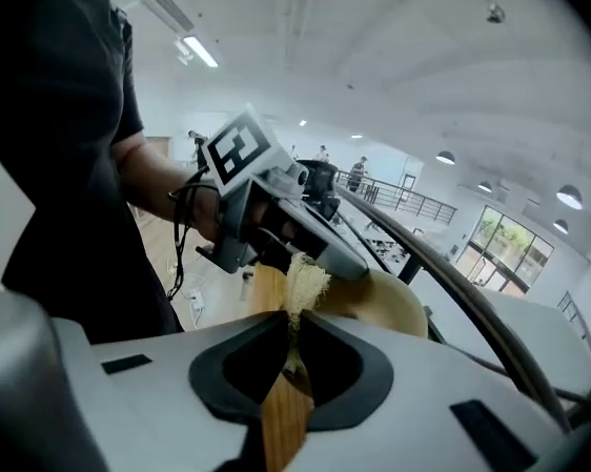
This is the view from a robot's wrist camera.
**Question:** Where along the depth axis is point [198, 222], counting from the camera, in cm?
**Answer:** 16.8 cm

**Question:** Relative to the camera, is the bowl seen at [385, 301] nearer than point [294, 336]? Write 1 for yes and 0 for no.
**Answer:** 0

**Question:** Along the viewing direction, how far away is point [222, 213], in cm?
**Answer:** 13.0 cm

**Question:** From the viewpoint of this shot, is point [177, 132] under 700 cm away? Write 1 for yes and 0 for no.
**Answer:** 1

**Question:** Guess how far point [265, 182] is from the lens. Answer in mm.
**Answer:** 130 mm

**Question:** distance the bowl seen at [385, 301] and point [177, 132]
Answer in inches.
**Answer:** 223.3 in

